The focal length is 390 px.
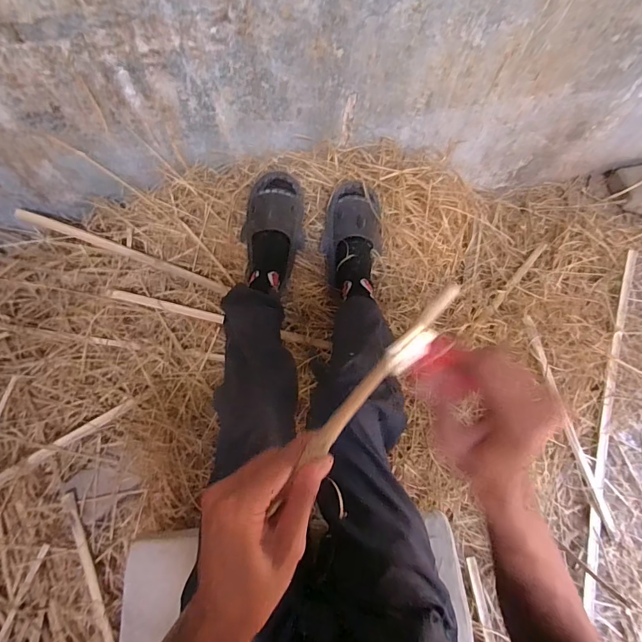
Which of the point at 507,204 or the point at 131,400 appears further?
the point at 507,204

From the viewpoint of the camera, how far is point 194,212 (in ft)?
2.989

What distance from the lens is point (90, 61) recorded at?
64.5cm

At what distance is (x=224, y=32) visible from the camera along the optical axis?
2.100ft

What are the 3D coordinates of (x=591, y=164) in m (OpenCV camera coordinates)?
(0.764, -0.443, 1.096)

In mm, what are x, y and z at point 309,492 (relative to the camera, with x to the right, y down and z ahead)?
(-8, 122, 277)

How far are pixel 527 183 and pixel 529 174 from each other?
0.032 meters

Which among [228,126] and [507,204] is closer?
[228,126]

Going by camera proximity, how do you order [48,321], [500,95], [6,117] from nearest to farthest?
1. [6,117]
2. [500,95]
3. [48,321]

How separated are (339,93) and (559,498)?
992 mm

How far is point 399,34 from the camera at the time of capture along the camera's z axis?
688 millimetres

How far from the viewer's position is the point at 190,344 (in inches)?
35.04

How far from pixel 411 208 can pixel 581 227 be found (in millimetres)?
526

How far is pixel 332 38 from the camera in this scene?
0.677m

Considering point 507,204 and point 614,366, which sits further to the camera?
point 507,204

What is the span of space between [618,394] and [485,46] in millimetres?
823

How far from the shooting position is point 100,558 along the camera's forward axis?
786 mm

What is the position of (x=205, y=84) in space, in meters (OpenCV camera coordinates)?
(-0.214, -0.438, 0.720)

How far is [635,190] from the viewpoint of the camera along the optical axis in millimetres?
1075

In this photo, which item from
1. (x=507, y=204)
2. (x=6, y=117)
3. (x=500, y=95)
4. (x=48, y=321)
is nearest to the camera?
(x=6, y=117)

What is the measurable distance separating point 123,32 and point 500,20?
63.9cm

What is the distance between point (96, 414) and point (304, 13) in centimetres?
89.2

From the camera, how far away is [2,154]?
783mm
